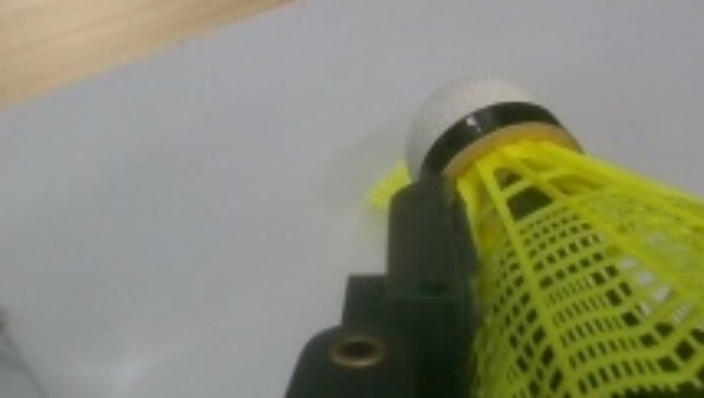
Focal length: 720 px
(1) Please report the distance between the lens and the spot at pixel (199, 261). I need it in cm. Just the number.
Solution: 34.6
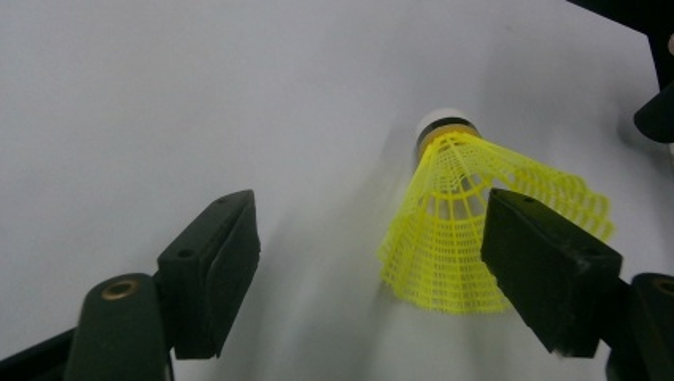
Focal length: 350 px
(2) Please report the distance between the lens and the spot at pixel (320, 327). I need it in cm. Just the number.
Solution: 11.4
